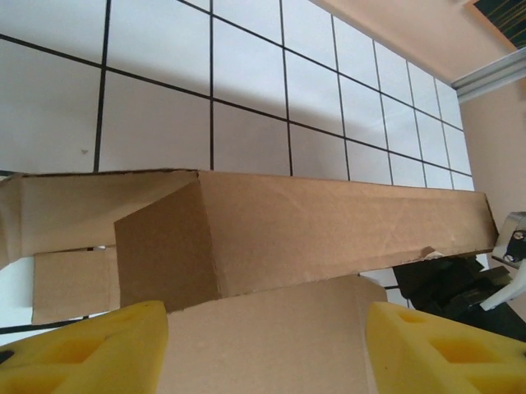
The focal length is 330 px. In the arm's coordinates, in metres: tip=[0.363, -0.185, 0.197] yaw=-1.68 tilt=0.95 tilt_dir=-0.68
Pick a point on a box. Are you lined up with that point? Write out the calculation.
Box: pixel (186, 238)
Going straight down, the gripper lands at: (110, 303)
Offset right in the image ≈ -0.009 m (as if seen from straight overhead; perspective puts the point's pixel right of the landing spot)
Offset up in the image ≈ 0.027 m
Image right, in the arm's axes = (cos(yaw), sin(yaw)) = (cos(-1.68), sin(-1.68)) = (-0.109, -0.994)
Image up, in the arm's axes = (-sin(yaw), cos(yaw)) = (0.994, -0.109)
Move = offset right * image right + offset up * image up = -0.009 * (-0.109, -0.994) + 0.027 * (0.994, -0.109) = (0.028, 0.006) m
New position = tip + move = (0.363, -0.185) + (0.028, 0.006) = (0.391, -0.179) m
Distance to move = sqrt(0.028^2 + 0.006^2) = 0.029 m
Lined up (within 0.02 m)? 0.029 >= 0.02, so no
